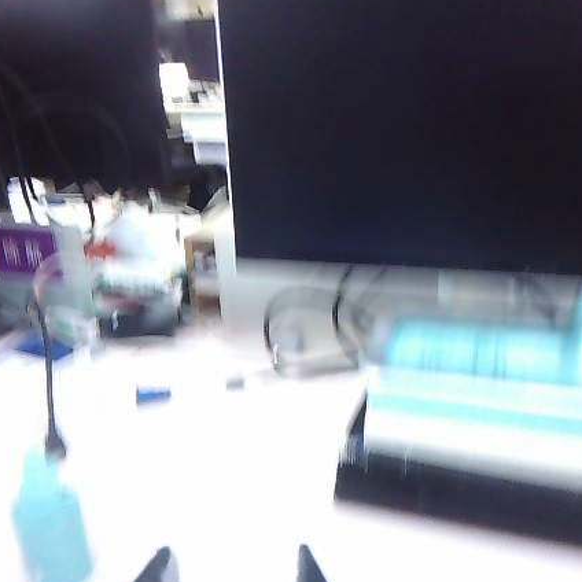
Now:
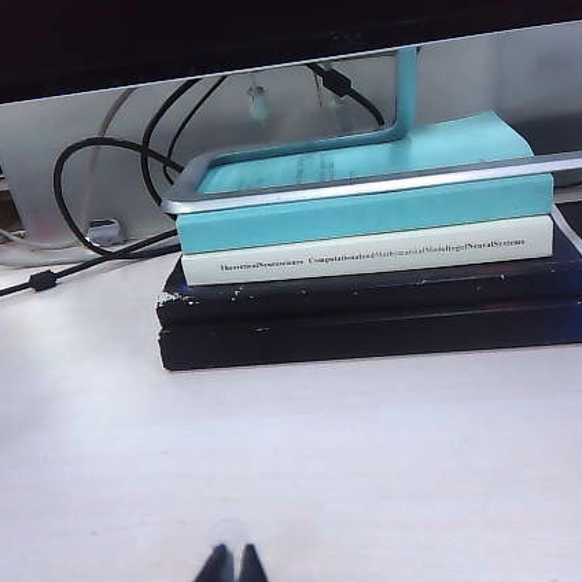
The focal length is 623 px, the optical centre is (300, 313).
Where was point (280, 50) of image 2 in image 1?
[482, 263]
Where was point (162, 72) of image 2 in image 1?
[381, 261]
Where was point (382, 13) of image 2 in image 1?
[577, 252]
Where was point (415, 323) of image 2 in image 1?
[560, 525]
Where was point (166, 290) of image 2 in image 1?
[347, 435]
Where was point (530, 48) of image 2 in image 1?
out of view
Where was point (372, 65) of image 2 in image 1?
hidden
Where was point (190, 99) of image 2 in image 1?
hidden
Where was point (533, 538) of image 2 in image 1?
out of view
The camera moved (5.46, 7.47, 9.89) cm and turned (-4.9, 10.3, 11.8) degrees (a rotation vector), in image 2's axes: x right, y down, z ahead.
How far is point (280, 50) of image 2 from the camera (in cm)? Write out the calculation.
Match in image 1: (482, 263)
Lens distortion: small
Without the rotation = (482, 263) rotated by (4.9, -10.3, -11.8) degrees = (349, 187)
Shift in y = 187 - 50 = 137 px
Pixels from centre = 187 - 313 = -126 px
Depth = (focal length * move down - pixels from centre * move ahead) / shift = (623 * 7.47 - (-126) * 9.89) / 137 = (4653.81 - (-1246.14)) / 137 = 5899.95 / 137 = 43.1 cm
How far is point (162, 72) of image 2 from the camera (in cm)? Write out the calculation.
Match in image 1: (381, 261)
Lens distortion: small
Without the rotation = (381, 261) rotated by (4.9, -10.3, -11.8) degrees = (252, 203)
Shift in y = 203 - 72 = 131 px
Pixels from centre = 203 - 313 = -110 px
Depth = (focal length * move down - pixels from centre * move ahead) / shift = (623 * 7.47 - (-110) * 9.89) / 131 = (4653.81 - (-1087.9)) / 131 = 5741.71 / 131 = 43.8 cm
